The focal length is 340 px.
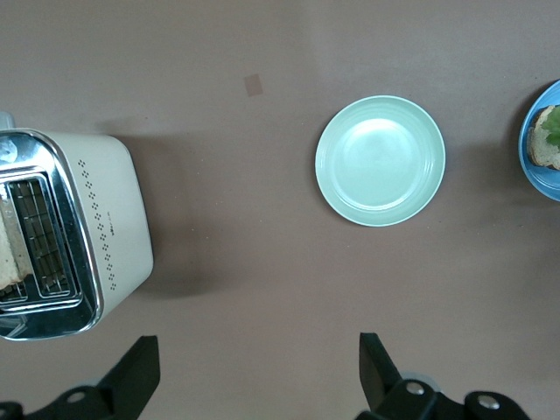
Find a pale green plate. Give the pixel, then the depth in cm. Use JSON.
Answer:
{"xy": [381, 160], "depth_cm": 53.2}

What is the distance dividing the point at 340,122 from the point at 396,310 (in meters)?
0.332

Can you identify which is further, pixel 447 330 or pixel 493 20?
pixel 447 330

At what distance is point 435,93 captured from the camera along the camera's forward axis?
1.697ft

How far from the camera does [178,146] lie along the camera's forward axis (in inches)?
21.19

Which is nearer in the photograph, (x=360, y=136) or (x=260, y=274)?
(x=360, y=136)

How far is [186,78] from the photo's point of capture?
51.9 centimetres

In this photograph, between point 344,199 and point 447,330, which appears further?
point 447,330

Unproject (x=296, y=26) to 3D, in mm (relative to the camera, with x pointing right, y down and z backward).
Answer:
(20, -279, -502)

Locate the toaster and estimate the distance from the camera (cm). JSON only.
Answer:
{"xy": [115, 227], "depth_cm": 44.6}

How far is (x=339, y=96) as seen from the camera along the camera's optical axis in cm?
52.0

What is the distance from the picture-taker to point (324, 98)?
521mm

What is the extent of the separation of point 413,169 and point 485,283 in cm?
23.8

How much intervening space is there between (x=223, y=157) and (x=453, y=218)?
38.7 centimetres

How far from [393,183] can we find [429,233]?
10.7 centimetres

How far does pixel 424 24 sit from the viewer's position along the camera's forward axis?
499 mm

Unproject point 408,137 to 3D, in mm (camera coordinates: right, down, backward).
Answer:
(194, -118, -524)

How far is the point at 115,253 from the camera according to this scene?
44.1 cm

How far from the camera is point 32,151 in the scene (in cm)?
36.2
